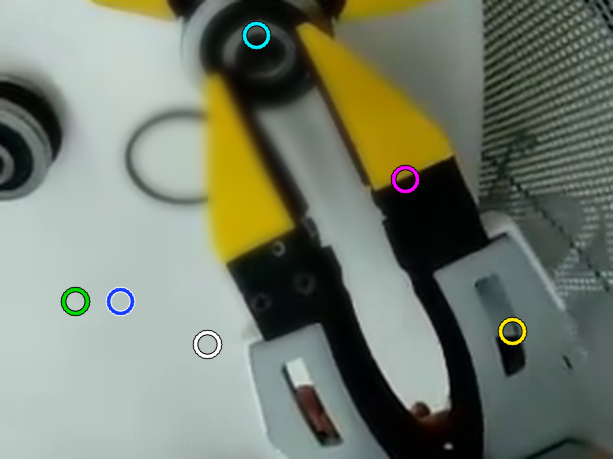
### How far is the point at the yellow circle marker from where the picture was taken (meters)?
0.111 m

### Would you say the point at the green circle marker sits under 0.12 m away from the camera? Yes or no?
no

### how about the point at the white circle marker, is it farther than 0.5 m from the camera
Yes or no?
no

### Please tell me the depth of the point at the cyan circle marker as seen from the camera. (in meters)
0.117 m

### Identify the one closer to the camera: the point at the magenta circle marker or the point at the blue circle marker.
the point at the magenta circle marker

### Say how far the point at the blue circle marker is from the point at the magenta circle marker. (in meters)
0.175 m

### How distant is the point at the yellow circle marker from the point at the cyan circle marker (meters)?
0.099 m

